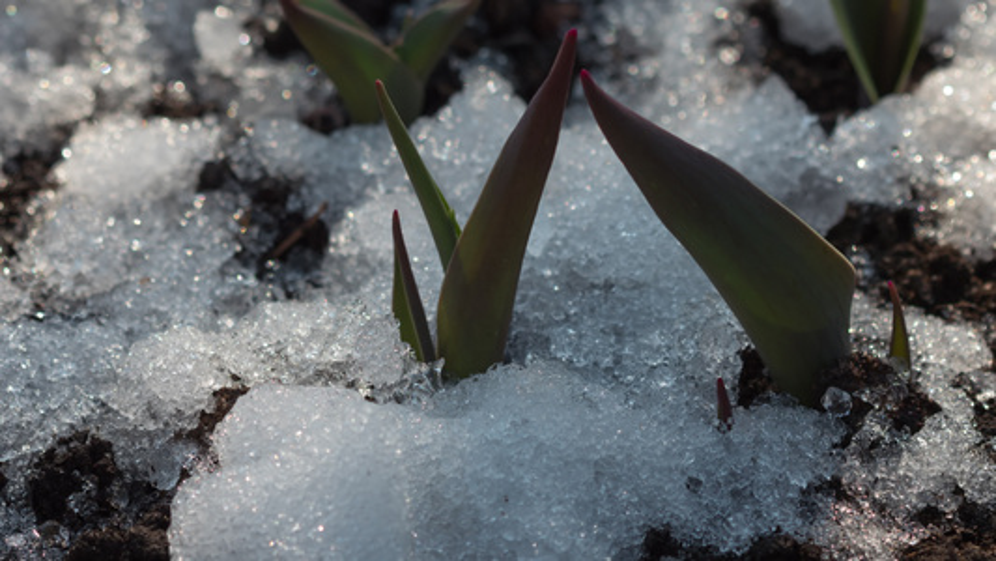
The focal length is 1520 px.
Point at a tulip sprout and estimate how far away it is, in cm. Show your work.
Position in the image: (481, 236)
Endpoints: (443, 371), (567, 34)
Span in the image = √((567 − 443)² + (371 − 34)²) = 359 px
True span ≈ 8.0 cm
Depth = focal length × true span ÷ span in the image = 1520 × 8.0 ÷ 359 = 33.9 cm
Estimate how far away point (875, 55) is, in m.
0.449
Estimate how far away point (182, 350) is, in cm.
37.5
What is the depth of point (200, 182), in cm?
44.6
